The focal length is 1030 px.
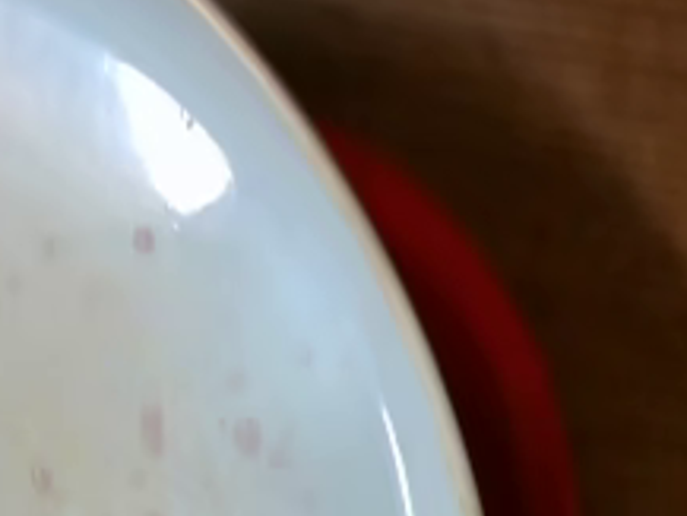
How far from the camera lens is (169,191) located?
0.117m

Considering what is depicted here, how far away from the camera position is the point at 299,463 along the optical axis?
112mm

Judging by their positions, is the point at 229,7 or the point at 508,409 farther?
the point at 229,7

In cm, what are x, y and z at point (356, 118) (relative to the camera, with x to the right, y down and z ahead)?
(0.2, -1.7, 13.2)

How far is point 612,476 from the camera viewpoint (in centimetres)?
11.8

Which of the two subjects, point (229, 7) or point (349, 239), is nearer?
point (349, 239)

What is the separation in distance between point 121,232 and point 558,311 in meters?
0.051

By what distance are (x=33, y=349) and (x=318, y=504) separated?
0.039 meters

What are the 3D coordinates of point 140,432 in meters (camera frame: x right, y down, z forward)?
(-0.022, 0.020, 0.120)

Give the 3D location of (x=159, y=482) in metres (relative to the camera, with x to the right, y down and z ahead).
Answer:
(-0.020, 0.026, 0.119)

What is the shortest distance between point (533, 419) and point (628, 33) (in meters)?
0.047

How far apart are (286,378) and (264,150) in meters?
0.024

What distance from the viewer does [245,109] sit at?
11.1cm

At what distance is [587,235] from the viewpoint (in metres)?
0.121

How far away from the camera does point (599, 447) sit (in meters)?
0.118

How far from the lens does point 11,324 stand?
12.6 cm

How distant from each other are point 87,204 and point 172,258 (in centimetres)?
1.2

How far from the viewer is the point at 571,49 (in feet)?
0.403

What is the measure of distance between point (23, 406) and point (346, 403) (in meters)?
0.041

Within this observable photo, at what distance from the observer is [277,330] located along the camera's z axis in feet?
0.370
